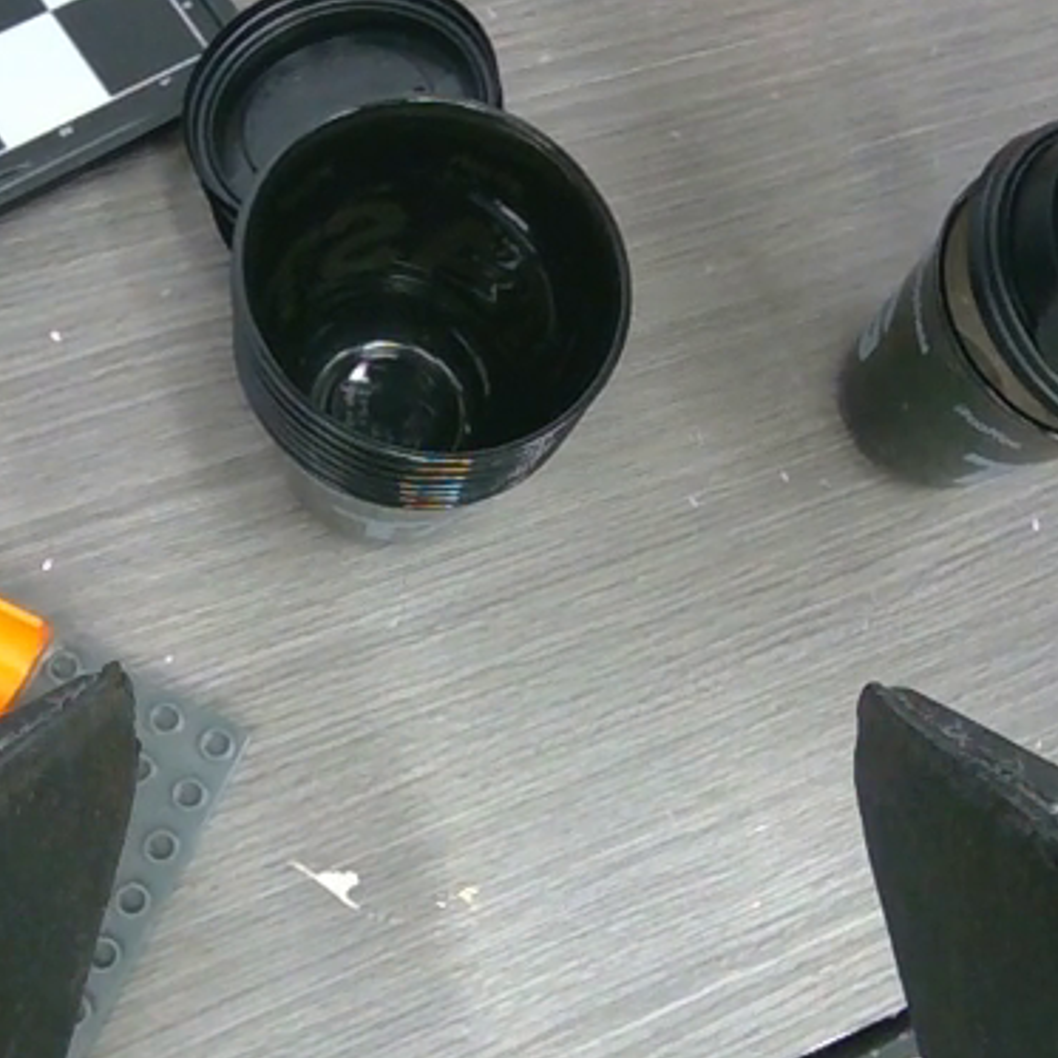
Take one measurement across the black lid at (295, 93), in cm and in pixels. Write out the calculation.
Physical size ≈ 9.0 cm
Edges: (189, 144), (468, 11)
Size in the image = √((468 − 189)² + (144 − 11)²) = 309 px
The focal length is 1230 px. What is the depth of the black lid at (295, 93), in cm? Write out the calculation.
Depth = focal length × physical size ÷ size in the image = 1230 × 9.0 ÷ 309 = 35.8 cm
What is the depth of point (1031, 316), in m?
0.312
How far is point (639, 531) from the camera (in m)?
0.403
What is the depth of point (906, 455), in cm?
39.8
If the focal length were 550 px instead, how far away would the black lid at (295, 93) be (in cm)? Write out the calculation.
Depth = focal length × physical size ÷ size in the image = 550 × 9.0 ÷ 309 = 16.0 cm
